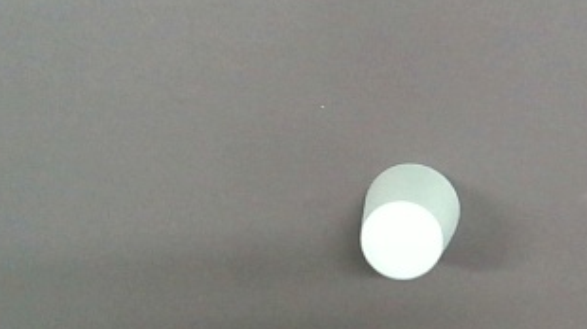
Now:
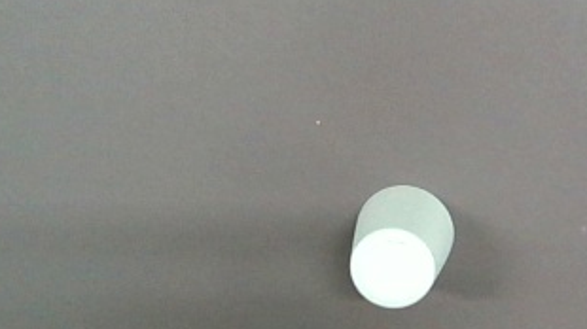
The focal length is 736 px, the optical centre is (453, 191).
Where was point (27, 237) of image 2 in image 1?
[47, 234]
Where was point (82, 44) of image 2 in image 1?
[90, 43]
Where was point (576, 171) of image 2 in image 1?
[575, 140]
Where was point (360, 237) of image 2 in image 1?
[370, 211]
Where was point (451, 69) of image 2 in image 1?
[448, 47]
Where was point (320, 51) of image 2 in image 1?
[321, 37]
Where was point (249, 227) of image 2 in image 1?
[260, 213]
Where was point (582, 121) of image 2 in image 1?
[577, 91]
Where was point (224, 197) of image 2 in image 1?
[235, 185]
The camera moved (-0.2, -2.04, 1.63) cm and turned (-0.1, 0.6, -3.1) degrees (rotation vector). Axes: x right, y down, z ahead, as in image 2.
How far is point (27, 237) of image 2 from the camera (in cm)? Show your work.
In image 1: (47, 234)
Lens distortion: small
Without the rotation = (47, 234) rotated by (0.1, -0.6, 3.1) degrees = (35, 211)
Disparity in y = 211 - 237 = -26 px
Pixels from centre = 211 - 191 = 20 px
Depth = (focal length · move down - pixels from centre · move ahead) / disparity = (736 · (-2.04) - 20 · 1.63) / (-26) = (-1501.44 - 32.6) / (-26) = -1534.04 / (-26) = 59.0 cm
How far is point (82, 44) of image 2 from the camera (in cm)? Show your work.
In image 1: (90, 43)
Lens distortion: small
Without the rotation = (90, 43) rotated by (0.1, -0.6, 3.1) degrees = (89, 21)
Disparity in y = 21 - 44 = -23 px
Pixels from centre = 21 - 191 = -170 px
Depth = (focal length · move down - pixels from centre · move ahead) / disparity = (736 · (-2.04) - (-170) · 1.63) / (-23) = (-1501.44 - (-277.1)) / (-23) = -1224.34 / (-23) = 53.2 cm
